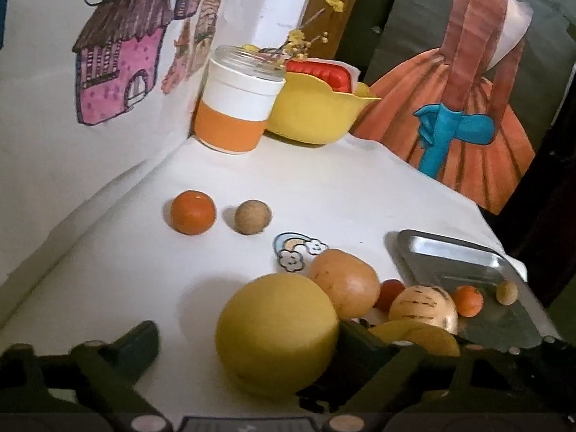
> With one ping from a sonar on the camera, would it pick up the echo off the big round yellow fruit at pixel column 277, row 333 before the one off the orange-and-white cup?
1: yes
2: no
1
> Suppose we store range-from-camera for the big round yellow fruit at pixel column 277, row 333 and the brown ball. Which gets the minimum of the two ranges, the big round yellow fruit at pixel column 277, row 333 or the brown ball?
1: the brown ball
2: the big round yellow fruit
2
